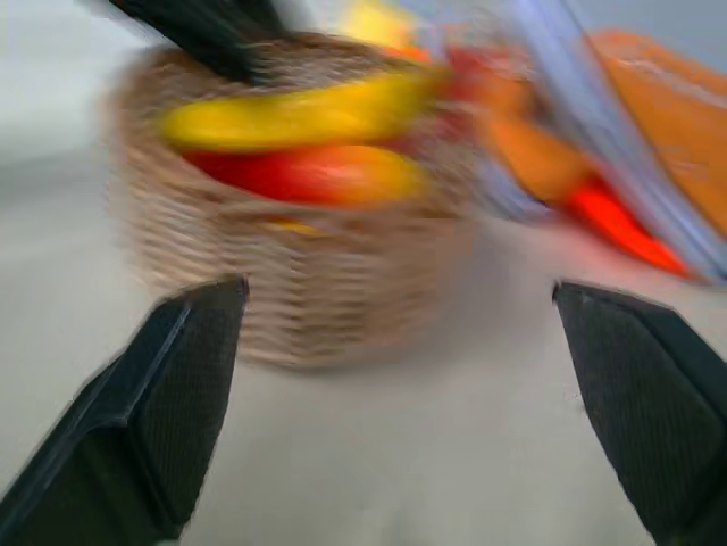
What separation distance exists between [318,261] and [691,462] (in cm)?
12.6

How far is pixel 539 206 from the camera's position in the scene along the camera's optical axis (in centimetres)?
37.1

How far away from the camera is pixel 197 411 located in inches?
2.87

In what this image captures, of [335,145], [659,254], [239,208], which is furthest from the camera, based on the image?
[659,254]

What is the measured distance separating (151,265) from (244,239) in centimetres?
7.1

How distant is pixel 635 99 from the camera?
31.0cm

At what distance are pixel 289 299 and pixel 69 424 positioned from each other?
124 mm

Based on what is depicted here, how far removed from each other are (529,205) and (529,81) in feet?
0.32

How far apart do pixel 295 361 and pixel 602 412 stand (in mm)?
143

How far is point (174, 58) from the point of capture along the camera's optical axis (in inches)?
9.34

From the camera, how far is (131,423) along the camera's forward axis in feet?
0.19

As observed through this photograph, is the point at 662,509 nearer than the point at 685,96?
Yes

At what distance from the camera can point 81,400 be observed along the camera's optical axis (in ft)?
0.20

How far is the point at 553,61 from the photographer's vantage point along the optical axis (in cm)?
30.7

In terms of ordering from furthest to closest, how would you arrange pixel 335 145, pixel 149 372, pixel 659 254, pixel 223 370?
pixel 659 254 > pixel 335 145 > pixel 223 370 > pixel 149 372

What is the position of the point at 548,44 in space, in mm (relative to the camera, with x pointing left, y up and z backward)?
(-131, 157, -306)

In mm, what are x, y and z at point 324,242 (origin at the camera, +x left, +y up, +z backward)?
(12, 11, -162)

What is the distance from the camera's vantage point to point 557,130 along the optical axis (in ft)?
1.09

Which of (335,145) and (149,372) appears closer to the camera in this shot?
(149,372)

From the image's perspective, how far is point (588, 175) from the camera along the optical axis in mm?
346

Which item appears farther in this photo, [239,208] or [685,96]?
[685,96]

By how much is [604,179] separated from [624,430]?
317 millimetres

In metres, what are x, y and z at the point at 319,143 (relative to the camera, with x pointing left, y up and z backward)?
(0.020, 0.069, -0.240)
